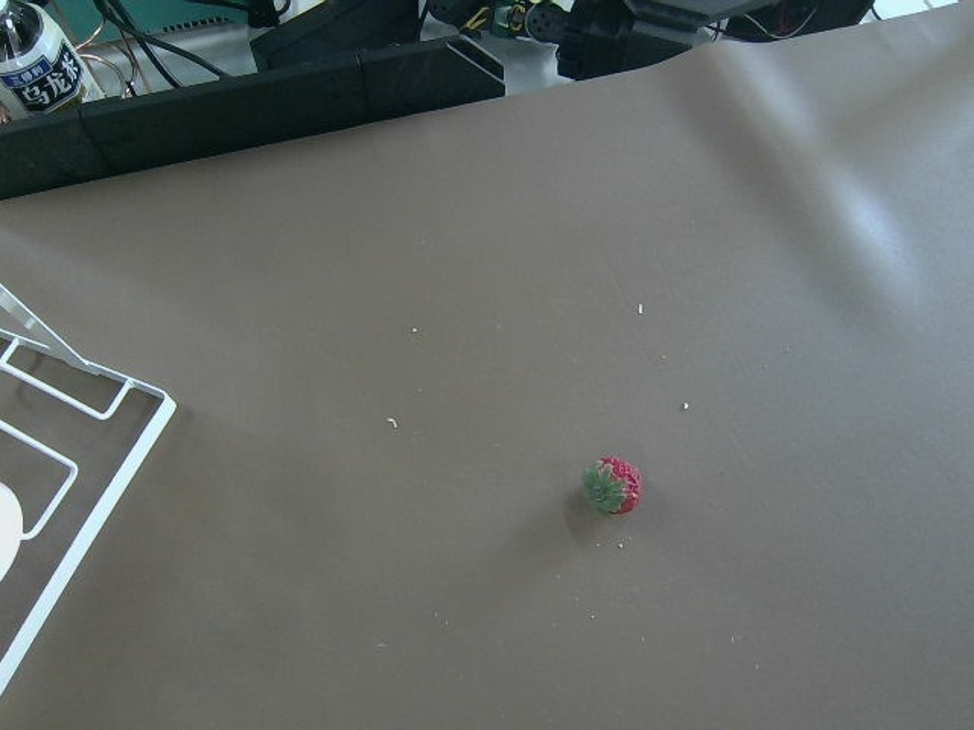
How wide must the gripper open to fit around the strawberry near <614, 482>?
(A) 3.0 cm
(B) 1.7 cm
(A) 3.0 cm
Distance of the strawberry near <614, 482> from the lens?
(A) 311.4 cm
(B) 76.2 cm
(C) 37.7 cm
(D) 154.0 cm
(C) 37.7 cm
